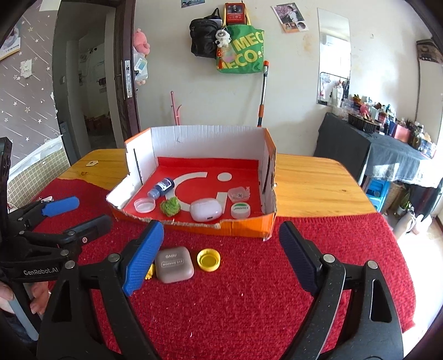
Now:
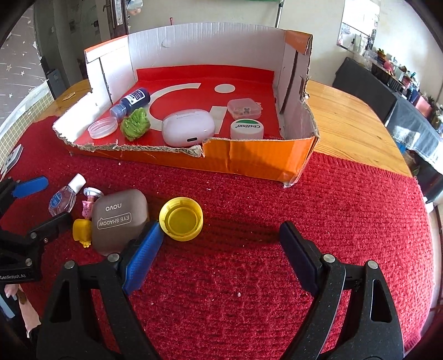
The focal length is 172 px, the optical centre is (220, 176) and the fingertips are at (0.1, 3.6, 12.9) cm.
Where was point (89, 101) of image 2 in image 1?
[128, 182]
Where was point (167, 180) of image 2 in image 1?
[196, 241]
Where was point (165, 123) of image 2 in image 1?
[192, 208]
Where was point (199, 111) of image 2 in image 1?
[211, 200]
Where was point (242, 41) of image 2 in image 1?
[235, 139]
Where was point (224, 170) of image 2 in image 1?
[229, 234]
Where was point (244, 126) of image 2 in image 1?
[238, 208]
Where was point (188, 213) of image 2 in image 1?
[211, 257]
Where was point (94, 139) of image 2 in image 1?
[140, 213]
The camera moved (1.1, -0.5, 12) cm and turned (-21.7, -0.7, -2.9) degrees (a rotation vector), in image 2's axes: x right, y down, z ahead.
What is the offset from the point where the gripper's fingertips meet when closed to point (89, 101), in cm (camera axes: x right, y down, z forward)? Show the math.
In image 1: (128, 182)
Lens distortion: too large to triangulate
Depth ≈ 18.3 cm
Right of the camera ≈ -19.5 cm
Down from the camera ≈ -11.2 cm
Offset = (right, down, depth) - fingertips = (-19.5, -11.2, 18.3) - (0.1, 3.6, 12.9) = (-19.6, -14.8, 5.4) cm
Is that point where the fingertips would close? no
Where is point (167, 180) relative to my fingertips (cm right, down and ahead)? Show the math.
In image 1: (196, 241)
Lens distortion: small
Without the rotation = (196, 241) rotated by (21.7, 0.7, 2.9) degrees = (198, 172)
Parallax in x = 198 - 167 = 31 px
Pixels from centre = 198 - 220 = -22 px
Depth = (focal length × move right - pixels from centre × move ahead) / parallax = (172 × 1.1 - (-22) × 12) / 31 = (189.2 - (-264)) / 31 = 453.2 / 31 = 14.6 cm
Right of the camera ≈ -4.7 cm
Down from the camera ≈ 0.4 cm
Offset = (right, down, depth) - fingertips = (-4.7, 0.4, 14.6) - (0.1, 3.6, 12.9) = (-4.8, -3.2, 1.7) cm
Is that point where the fingertips would close? no
